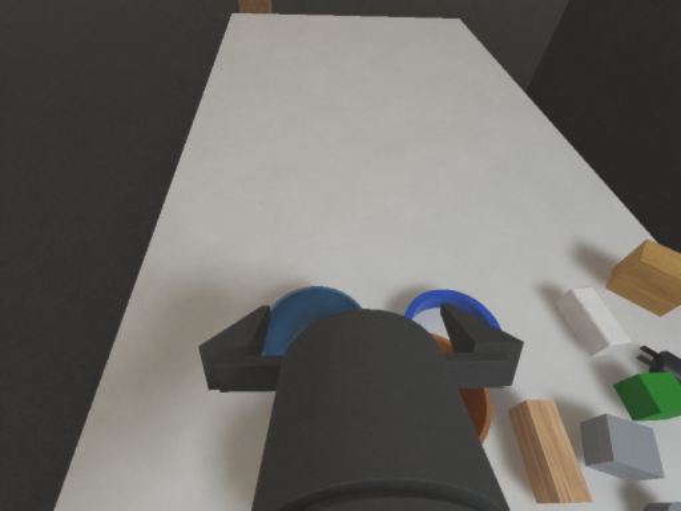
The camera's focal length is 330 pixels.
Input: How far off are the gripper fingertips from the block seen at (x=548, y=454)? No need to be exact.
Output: 191 mm.
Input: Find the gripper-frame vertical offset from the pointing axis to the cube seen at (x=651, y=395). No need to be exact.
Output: Down by 115 mm.
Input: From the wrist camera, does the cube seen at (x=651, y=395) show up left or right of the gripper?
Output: Right.
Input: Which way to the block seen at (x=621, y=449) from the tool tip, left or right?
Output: Right.
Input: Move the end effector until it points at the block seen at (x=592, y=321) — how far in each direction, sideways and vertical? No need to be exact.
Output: Right by 230 mm, down by 86 mm.
